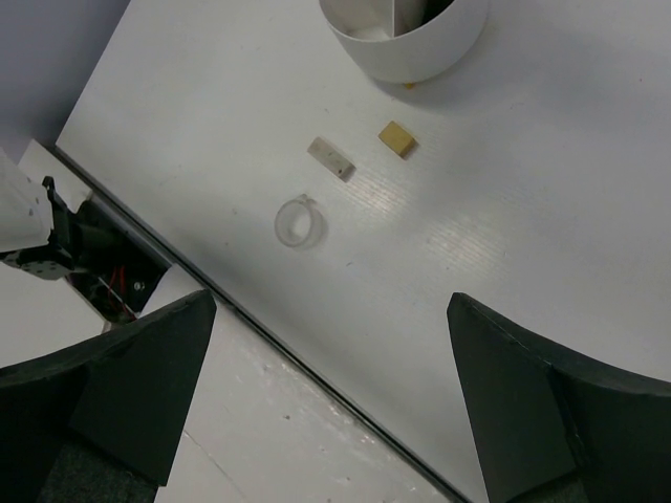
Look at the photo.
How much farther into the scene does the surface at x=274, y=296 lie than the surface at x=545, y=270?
10.4 centimetres
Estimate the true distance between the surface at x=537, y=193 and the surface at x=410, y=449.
25.8 centimetres
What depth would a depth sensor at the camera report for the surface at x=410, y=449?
37.4 centimetres
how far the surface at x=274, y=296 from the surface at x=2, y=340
50.5 centimetres
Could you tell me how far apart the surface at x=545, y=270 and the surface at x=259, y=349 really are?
29.6 centimetres
